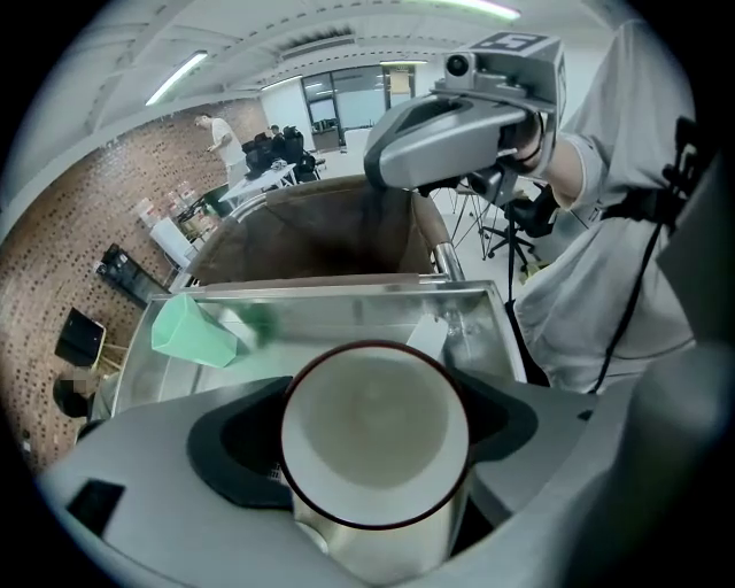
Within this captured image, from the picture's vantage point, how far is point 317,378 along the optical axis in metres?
0.078

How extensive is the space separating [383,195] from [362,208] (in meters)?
0.053

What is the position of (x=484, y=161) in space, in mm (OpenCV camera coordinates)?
(63, -71, 71)

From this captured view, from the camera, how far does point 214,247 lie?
280 mm

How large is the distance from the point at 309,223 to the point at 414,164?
0.371 metres

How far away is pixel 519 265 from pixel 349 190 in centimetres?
192.0

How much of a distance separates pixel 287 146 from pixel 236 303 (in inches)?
116.89

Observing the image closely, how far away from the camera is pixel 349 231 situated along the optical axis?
395 mm

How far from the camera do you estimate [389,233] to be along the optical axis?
0.383m

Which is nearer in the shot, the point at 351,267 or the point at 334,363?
the point at 334,363

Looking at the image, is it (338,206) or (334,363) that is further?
(338,206)

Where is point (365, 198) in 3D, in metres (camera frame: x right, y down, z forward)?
(-0.007, -0.197, 0.346)

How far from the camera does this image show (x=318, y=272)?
1.546 feet

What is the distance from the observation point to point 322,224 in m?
0.389

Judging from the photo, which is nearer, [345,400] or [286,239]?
[345,400]

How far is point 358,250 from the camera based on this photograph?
42.4 cm

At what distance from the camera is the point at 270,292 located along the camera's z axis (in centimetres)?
17.5
